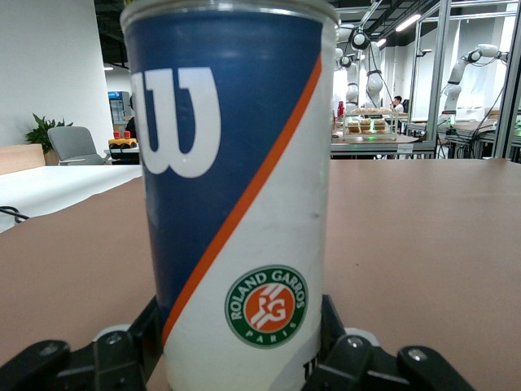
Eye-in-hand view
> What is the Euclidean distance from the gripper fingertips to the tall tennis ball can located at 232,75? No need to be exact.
Around 0.12 meters, I'd say.
